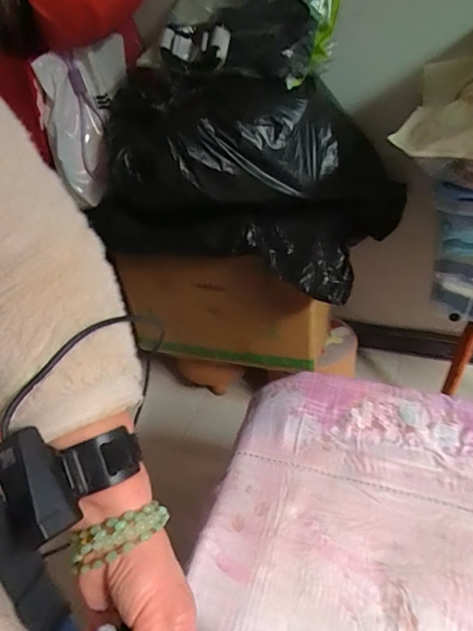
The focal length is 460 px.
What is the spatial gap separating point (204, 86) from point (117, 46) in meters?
0.341

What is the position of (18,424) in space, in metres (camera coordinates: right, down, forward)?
(-0.148, 0.074, 0.310)

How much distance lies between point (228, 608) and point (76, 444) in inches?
17.16

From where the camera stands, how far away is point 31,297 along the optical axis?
32.0 centimetres

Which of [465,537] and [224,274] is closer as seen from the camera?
[465,537]

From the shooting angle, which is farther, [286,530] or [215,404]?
[215,404]

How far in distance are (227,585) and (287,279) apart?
604mm

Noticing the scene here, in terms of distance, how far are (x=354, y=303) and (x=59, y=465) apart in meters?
1.409

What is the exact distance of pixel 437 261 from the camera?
1053mm

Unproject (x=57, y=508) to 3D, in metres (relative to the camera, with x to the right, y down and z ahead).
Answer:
(-0.111, 0.119, 0.283)

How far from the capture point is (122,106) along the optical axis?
105.9cm

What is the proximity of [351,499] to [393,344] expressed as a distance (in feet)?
3.360

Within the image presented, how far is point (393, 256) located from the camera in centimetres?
134.4

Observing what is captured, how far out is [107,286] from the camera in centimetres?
37.0

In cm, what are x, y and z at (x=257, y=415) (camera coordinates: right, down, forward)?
(4.0, 19.6, 89.3)

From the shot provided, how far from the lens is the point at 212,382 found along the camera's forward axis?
1563 millimetres

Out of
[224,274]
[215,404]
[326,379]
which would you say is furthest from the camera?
[215,404]

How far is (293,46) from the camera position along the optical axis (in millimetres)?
985

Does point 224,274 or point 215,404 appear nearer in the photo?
point 224,274

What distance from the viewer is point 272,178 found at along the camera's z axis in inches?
39.68

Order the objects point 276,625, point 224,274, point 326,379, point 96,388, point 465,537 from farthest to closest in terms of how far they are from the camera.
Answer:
point 224,274 → point 326,379 → point 465,537 → point 276,625 → point 96,388

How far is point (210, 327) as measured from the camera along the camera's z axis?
1.291m

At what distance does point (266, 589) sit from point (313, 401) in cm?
37.1
